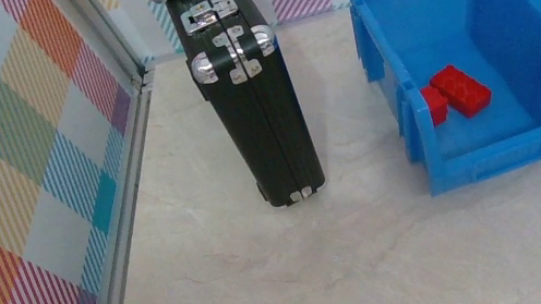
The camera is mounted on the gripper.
The red lego at x=469, y=96 length?

2.6 inches

Of the black case and the red lego at x=469, y=96, which sits deeper in the scene?

the red lego

Tell me how wide the red lego at x=469, y=96 is.

1.4 inches

